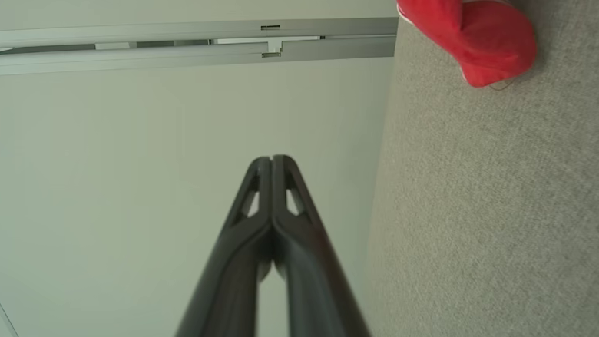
Estimate how far from the lens the surface at (564, 158) is. [cm] Number only.
Answer:
16
In terms of distance to the camera, which is greater: the surface at (173, 200) or the surface at (186, 90)?
Answer:
surface at (173, 200)
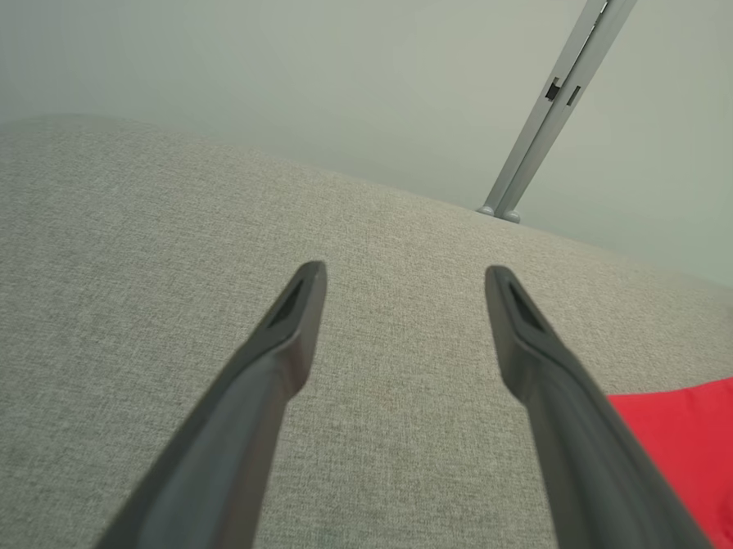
Estimate how far from the lens the surface at (326, 153) is. [cm] Number only.
Answer:
70
In terms of distance to the camera, which is greater: the surface at (681, 104) or the surface at (11, 42)?
Answer:
surface at (681, 104)
